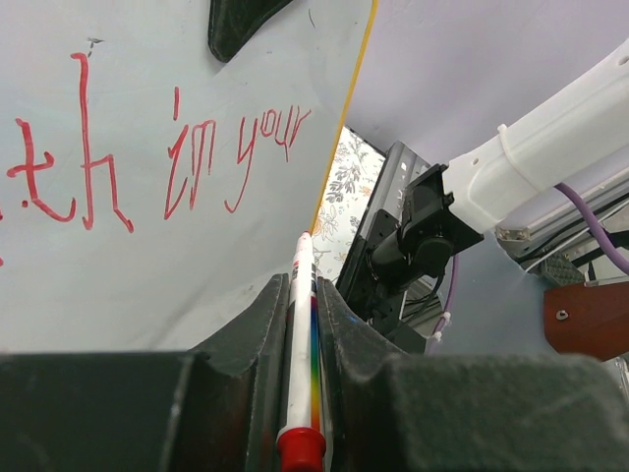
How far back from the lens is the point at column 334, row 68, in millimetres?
It's about 268 millimetres away.

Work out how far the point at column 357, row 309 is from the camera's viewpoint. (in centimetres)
I'd estimate 42.6 centimetres.

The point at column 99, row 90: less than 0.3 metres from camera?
Yep

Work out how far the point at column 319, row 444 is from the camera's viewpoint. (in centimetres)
I'd estimate 7.8 centimetres.

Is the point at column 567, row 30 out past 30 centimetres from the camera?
Yep

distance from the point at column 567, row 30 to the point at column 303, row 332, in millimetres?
The distance is about 602 millimetres.

